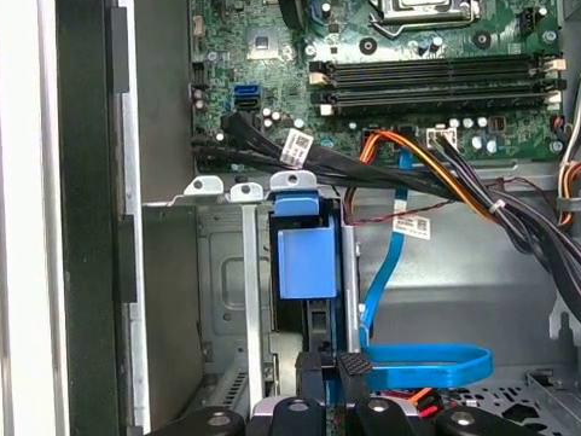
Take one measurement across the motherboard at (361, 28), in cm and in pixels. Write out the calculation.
Actual size ≈ 24.5 cm
Edge pixels: (192, 28), (558, 28)
Size in pixels = 558 − 192 = 366 px
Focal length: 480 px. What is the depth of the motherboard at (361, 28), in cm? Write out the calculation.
Distance from the camera = focal length × actual size / size in pixels = 480 × 24.5 / 366 = 32.1 cm
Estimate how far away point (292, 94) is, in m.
0.321
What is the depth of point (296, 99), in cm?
32.3
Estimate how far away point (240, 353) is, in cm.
33.6
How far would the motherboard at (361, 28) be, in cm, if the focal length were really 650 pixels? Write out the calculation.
Distance from the camera = focal length × actual size / size in pixels = 650 × 24.5 / 366 = 43.5 cm
